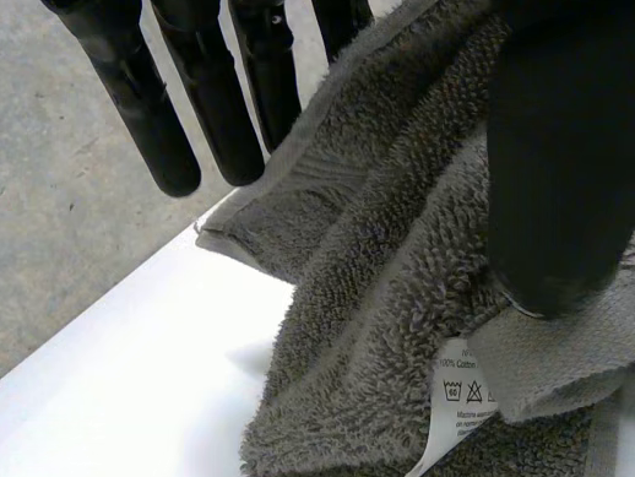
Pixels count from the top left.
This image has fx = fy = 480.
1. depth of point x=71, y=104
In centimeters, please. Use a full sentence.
Point x=71, y=104 sits 54.2 cm from the camera.
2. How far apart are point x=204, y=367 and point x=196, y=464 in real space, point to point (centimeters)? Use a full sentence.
distance from point x=204, y=367 to point x=196, y=464 is roughly 8.6 cm
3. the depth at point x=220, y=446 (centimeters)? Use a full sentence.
The estimated depth of point x=220, y=446 from the camera is 26.1 cm.
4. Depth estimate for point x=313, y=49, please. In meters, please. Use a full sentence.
From the viewpoint of this photo, point x=313, y=49 is 0.707 m away.
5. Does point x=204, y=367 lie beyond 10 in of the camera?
Yes
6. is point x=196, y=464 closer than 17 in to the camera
Yes
